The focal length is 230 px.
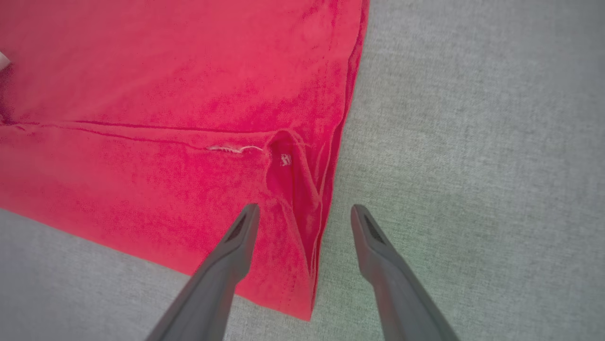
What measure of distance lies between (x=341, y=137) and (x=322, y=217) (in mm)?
47

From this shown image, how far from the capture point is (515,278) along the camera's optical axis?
0.382 ft

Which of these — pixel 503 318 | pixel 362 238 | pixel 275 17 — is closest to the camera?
pixel 362 238

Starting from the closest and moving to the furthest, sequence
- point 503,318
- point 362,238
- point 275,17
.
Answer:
point 362,238 < point 503,318 < point 275,17

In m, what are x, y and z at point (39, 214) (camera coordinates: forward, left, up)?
(0.161, 0.191, -0.032)

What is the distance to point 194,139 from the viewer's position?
0.145m

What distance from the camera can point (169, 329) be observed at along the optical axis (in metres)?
0.054

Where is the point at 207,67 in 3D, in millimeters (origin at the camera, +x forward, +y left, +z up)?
(149, 60, 67)

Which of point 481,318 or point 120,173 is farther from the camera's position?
point 120,173

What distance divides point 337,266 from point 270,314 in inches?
1.90

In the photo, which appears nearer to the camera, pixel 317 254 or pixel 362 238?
pixel 362 238

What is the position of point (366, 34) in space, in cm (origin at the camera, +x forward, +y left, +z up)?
(14.3, -4.1, 8.4)

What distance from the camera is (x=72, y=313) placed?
15.8 cm

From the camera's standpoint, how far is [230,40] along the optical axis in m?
0.149

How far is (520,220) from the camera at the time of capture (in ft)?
0.391

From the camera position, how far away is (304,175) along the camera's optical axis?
0.420 ft

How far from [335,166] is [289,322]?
3.65 inches

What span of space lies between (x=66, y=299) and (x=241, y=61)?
210mm

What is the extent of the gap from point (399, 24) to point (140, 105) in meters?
0.176

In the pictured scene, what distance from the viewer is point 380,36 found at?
142mm

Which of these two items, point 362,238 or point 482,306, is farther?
point 482,306

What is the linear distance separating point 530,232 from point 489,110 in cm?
6.9

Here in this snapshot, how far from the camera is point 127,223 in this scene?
14.9cm
